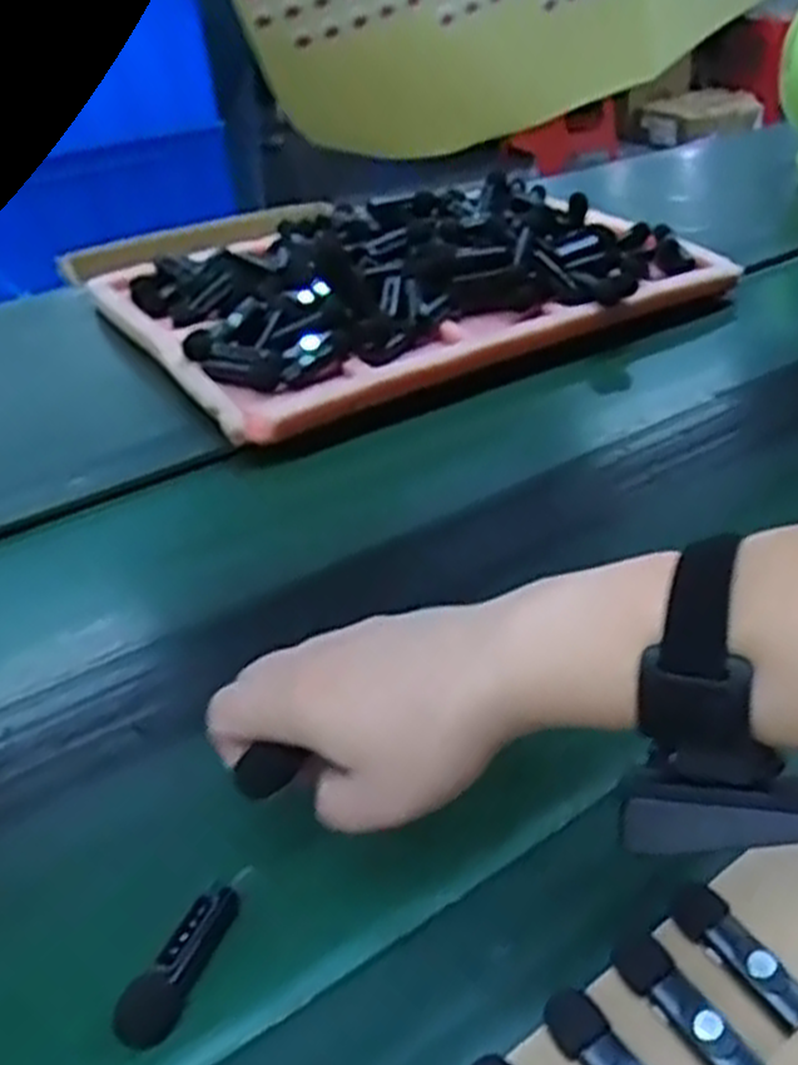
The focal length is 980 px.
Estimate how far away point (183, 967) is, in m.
0.366
